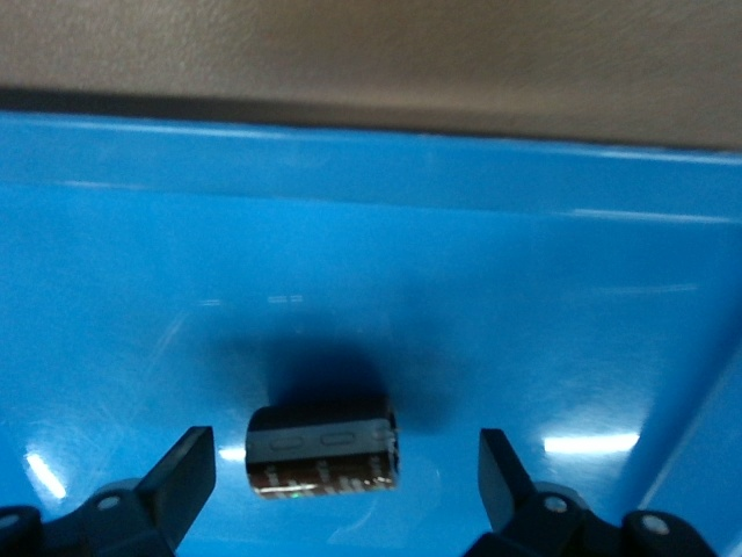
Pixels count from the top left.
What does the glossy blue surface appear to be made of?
Apparently smooth plastic
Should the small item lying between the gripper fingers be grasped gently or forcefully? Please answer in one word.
Gently
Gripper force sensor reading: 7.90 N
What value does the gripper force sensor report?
7.90 N
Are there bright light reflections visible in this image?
Yes, there are.
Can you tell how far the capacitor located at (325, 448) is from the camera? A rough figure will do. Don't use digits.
fourteen centimetres
